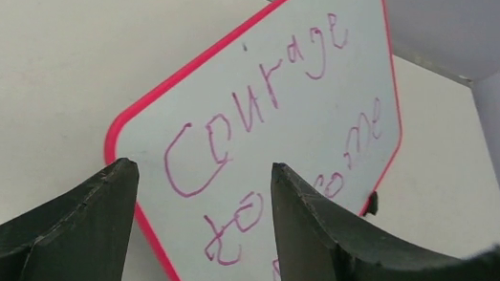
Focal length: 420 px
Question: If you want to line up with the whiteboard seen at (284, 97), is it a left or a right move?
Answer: right

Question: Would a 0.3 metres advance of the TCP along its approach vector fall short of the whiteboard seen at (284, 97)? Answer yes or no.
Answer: no

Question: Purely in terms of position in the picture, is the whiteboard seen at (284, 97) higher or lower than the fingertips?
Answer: higher

